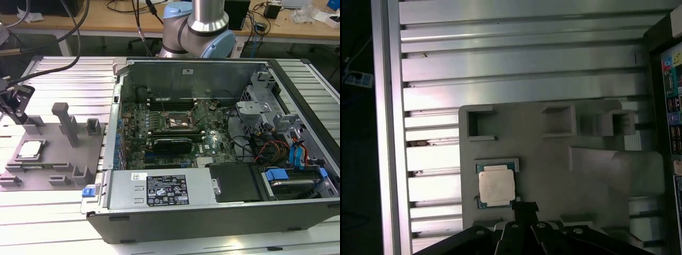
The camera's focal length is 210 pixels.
If you stretched a string from the spot at 538,225 straight to the spot at 405,211, how long would it be in metres? -> 0.225 meters
Which is the more faraway one, the grey fixture plate seen at 554,160 or the spot at 538,225? -> The grey fixture plate seen at 554,160
Any idea how far the grey fixture plate seen at 554,160 is from the spot at 431,154 in metres? -> 0.162 meters
